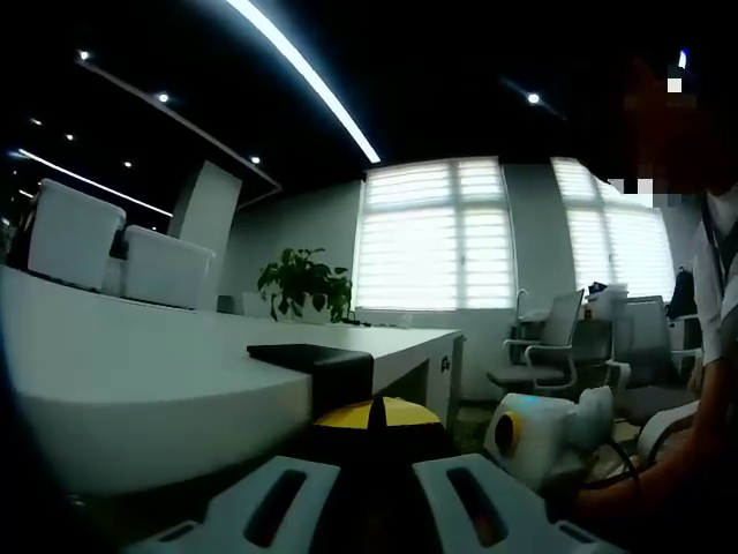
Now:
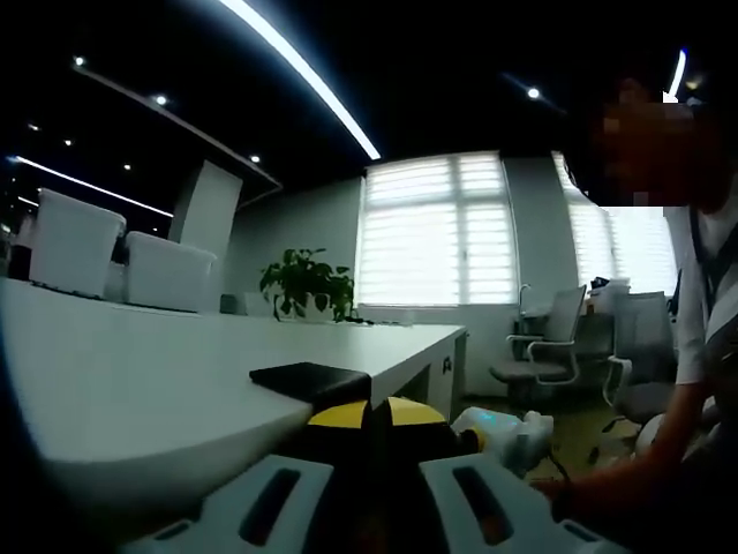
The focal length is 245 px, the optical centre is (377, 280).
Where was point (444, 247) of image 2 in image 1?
[442, 251]
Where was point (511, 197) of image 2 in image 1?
[509, 203]
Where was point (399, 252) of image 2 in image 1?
[397, 255]
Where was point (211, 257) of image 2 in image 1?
[210, 255]
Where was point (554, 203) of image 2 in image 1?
[552, 209]
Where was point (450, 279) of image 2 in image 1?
[447, 284]
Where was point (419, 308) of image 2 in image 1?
[416, 312]
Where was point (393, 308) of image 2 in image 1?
[391, 312]
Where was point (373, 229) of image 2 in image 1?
[371, 232]
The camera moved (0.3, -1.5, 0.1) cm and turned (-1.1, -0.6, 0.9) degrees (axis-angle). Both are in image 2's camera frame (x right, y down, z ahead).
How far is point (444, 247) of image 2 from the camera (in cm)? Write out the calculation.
In image 1: (442, 251)
Lens distortion: small
Corrected for the turn = (442, 251) rotated by (1.1, 0.6, -0.9) degrees = (444, 245)
Parallax in y = 245 - 247 = -2 px, too small to triangulate
Depth by eye ≈ 251.5 cm
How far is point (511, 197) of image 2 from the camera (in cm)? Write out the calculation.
In image 1: (509, 203)
Lens distortion: too large to triangulate
Depth by eye ≈ 224.2 cm
